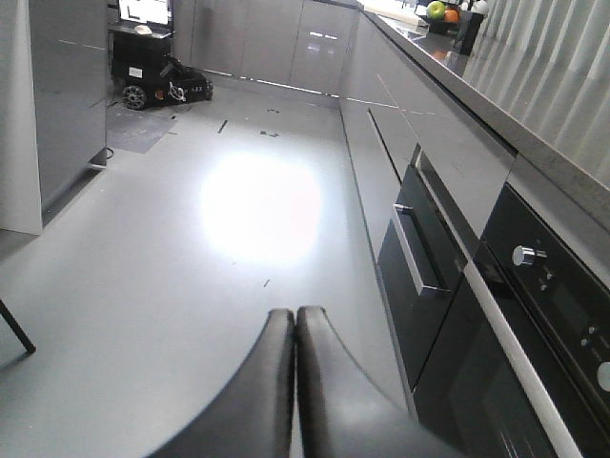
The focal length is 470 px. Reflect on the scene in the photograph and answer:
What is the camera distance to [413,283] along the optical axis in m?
1.306

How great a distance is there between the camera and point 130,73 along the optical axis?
3.065 m

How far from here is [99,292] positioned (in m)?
1.510

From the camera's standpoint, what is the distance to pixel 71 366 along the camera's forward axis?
48.91 inches

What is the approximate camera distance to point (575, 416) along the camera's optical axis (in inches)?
22.82

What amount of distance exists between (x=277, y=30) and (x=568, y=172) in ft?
11.419

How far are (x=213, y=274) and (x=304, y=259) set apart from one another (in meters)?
0.390

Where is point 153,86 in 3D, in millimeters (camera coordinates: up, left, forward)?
(814, 921, 3144)

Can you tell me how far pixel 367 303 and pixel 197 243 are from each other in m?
0.689

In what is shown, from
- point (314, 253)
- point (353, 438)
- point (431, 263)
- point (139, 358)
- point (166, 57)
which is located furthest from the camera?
point (166, 57)

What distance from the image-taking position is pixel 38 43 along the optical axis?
147.9cm

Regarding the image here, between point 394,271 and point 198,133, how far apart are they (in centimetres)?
181.4

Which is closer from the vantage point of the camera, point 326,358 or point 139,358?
point 326,358

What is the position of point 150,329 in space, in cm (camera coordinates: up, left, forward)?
(-35.7, 42.2, 140.4)

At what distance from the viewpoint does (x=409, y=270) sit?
1359mm

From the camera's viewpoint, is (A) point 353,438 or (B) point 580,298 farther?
(B) point 580,298

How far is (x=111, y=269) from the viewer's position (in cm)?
162.0

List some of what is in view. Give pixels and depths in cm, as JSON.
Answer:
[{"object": "floor", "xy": [191, 239], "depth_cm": 187.4}]
